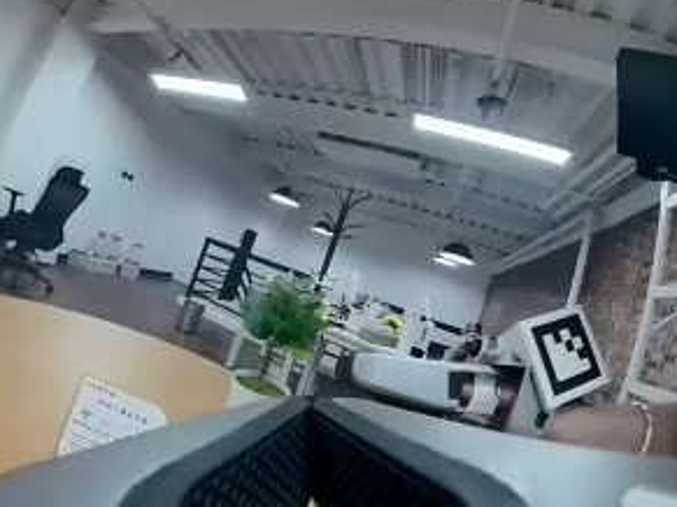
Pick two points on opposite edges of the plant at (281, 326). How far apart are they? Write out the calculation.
True span: about 13.4 cm
Edge pixels: (249, 336), (323, 315)
Span in the image = sqrt((323 - 249)^2 + (336 - 315)^2) = 77 px
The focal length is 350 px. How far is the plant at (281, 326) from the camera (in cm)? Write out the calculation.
Depth = focal length * true span / span in the image = 350 * 13.4 / 77 = 60.9 cm
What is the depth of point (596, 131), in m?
2.581
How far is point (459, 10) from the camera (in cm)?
190.1
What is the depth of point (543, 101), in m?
2.610
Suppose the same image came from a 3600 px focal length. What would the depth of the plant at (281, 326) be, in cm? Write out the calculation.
Depth = focal length * true span / span in the image = 3600 * 13.4 / 77 = 626.5 cm
